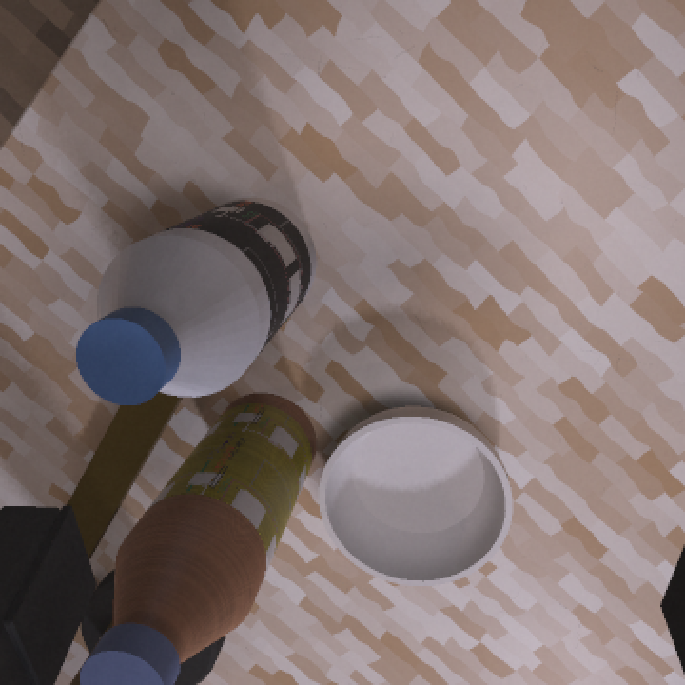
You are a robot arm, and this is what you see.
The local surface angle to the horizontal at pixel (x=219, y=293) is 58 degrees.
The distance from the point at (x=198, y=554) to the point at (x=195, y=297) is 3.9 in.
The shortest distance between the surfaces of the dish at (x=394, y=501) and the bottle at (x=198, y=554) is 0.3 in.
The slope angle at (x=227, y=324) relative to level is 58 degrees.
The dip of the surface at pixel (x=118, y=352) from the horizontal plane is 0 degrees.
